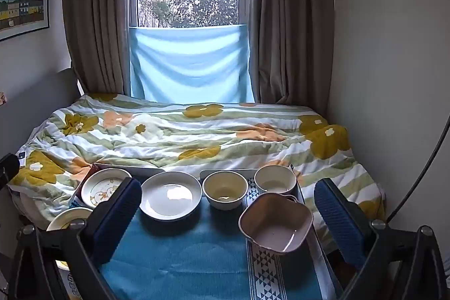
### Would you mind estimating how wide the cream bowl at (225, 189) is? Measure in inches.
~4.4in.

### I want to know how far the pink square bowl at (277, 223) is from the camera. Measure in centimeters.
~44.8cm.

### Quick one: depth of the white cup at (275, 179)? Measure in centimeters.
~56.0cm.

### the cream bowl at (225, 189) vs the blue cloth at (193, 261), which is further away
The cream bowl.

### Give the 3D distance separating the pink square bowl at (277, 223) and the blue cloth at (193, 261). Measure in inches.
~8.6in.

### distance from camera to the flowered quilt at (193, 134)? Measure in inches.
~46.0in.

